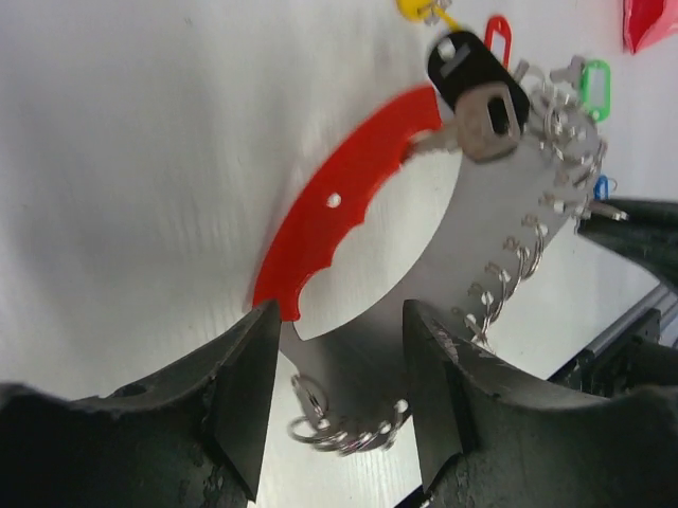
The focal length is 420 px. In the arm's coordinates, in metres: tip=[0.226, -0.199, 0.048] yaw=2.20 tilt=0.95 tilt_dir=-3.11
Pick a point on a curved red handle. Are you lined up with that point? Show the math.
Curved red handle: at (333, 203)
Going straight down, the gripper lands at: (293, 291)
Gap right in the picture ≈ 0.013 m
Gap up in the picture ≈ 0.036 m
Picture right, in the arm's axes = (cos(yaw), sin(yaw)) = (cos(2.20), sin(2.20)) = (-0.589, 0.808)
Picture up, in the arm's axes = (-sin(yaw), cos(yaw)) = (-0.808, -0.589)
Move = gap right × picture right + gap up × picture up = 0.013 × (-0.589, 0.808) + 0.036 × (-0.808, -0.589) = (-0.037, -0.011) m
Goal = tip + move = (0.226, -0.199) + (-0.037, -0.011) = (0.189, -0.210) m
Length of the move = √((-0.037)² + (-0.011)²) = 0.039 m
Lined up (within 0.02 m)? 0.039 ≥ 0.02, so no
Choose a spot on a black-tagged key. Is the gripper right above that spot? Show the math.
Black-tagged key: at (462, 64)
Going straight down, the gripper lands at: (293, 291)
Gap right in the picture ≈ 0.040 m
Gap up in the picture ≈ 0.086 m
Picture right, in the arm's axes = (cos(yaw), sin(yaw)) = (cos(2.20), sin(2.20)) = (-0.589, 0.808)
Picture up, in the arm's axes = (-sin(yaw), cos(yaw)) = (-0.808, -0.589)
Move = gap right × picture right + gap up × picture up = 0.040 × (-0.589, 0.808) + 0.086 × (-0.808, -0.589) = (-0.093, -0.018) m
Goal = tip + move = (0.226, -0.199) + (-0.093, -0.018) = (0.133, -0.217) m
Length of the move = √((-0.093)² + (-0.018)²) = 0.095 m
Lined up (within 0.02 m)? 0.095 ≥ 0.02, so no
